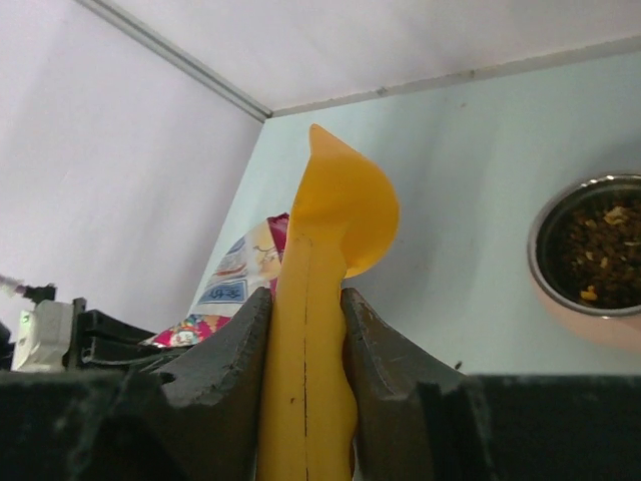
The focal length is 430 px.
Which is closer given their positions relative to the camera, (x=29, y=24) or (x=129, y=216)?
(x=29, y=24)

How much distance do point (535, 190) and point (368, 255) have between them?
15.50 inches

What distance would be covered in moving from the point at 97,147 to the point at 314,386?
908 mm

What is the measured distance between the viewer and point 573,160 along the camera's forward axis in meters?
0.47

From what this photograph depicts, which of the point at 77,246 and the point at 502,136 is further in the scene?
the point at 77,246

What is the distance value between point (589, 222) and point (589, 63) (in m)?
0.21

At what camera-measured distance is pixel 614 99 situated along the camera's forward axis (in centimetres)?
46.5

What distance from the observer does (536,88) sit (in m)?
0.54

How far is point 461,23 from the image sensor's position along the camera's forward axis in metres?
0.56

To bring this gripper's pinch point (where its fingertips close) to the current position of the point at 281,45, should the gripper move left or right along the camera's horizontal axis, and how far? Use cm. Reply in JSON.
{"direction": "left", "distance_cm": 6.3}

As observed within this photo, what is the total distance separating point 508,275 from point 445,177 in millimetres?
169

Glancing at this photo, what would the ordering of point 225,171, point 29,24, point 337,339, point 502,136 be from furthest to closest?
1. point 225,171
2. point 29,24
3. point 502,136
4. point 337,339

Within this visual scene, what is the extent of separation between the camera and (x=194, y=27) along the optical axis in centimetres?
80.0

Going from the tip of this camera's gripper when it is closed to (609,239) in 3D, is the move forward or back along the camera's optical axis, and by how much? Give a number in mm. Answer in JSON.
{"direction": "forward", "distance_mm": 231}

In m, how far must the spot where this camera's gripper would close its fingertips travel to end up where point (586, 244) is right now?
0.36

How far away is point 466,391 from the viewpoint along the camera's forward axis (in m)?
0.04

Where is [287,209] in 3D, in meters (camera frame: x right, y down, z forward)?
(-0.063, -0.059, 0.830)

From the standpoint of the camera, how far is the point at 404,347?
0.299 ft

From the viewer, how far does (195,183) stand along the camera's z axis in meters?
1.00

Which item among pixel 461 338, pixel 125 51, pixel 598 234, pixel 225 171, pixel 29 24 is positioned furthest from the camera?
pixel 225 171

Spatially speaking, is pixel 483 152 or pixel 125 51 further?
pixel 125 51

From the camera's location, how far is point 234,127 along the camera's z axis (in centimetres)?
103.8

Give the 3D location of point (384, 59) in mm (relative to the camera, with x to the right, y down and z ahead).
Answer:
(102, -290, 692)

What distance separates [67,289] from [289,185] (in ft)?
1.63

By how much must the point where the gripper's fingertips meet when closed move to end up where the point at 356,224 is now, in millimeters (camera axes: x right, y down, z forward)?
(18, -24, 20)

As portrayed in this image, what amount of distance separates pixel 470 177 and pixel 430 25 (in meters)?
0.21

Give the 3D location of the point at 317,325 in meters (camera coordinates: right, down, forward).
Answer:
(-0.001, 0.022, 0.114)
